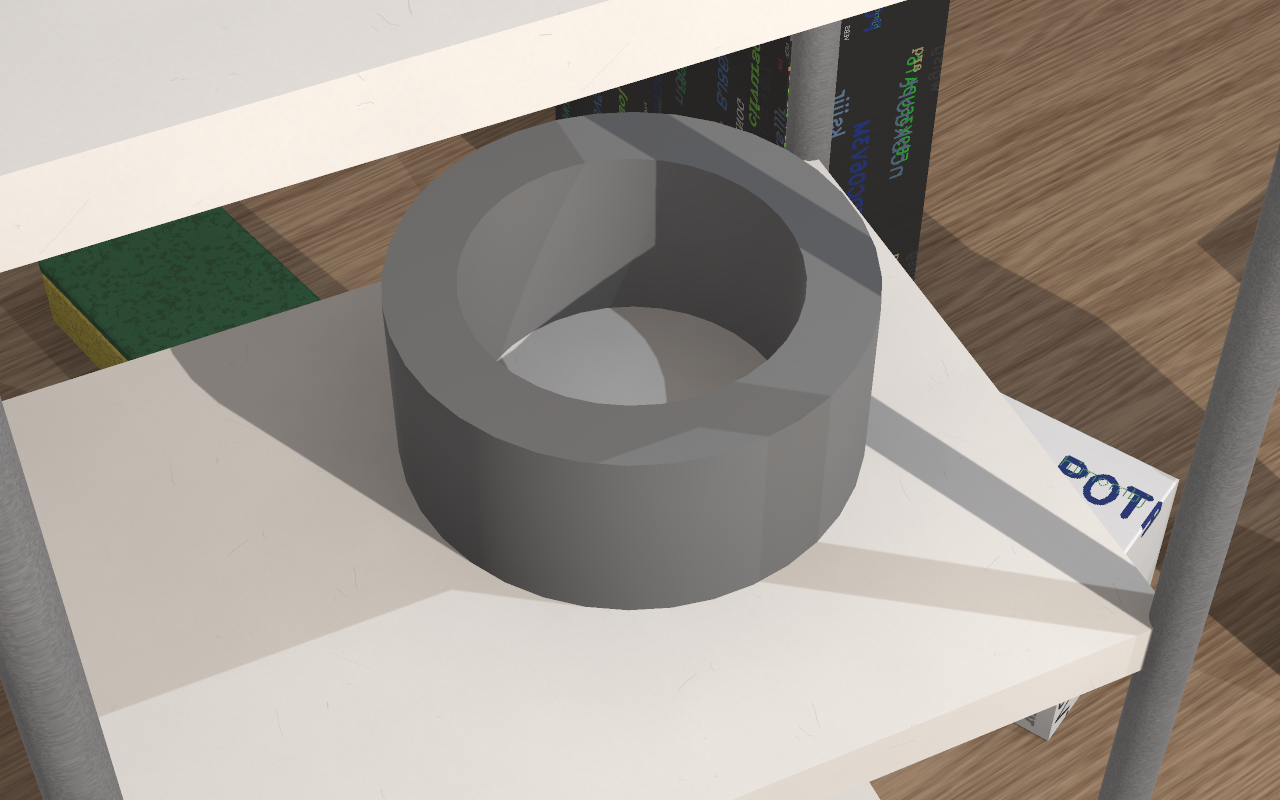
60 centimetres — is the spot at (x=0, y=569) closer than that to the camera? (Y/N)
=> Y.
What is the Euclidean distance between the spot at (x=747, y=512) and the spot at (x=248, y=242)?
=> 41.3 centimetres.
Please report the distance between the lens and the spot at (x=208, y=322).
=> 81.8 centimetres.
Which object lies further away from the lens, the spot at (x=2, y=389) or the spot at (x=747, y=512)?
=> The spot at (x=2, y=389).
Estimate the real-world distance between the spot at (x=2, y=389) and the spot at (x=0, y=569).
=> 54.9 centimetres.
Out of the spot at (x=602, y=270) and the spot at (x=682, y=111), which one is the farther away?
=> The spot at (x=682, y=111).
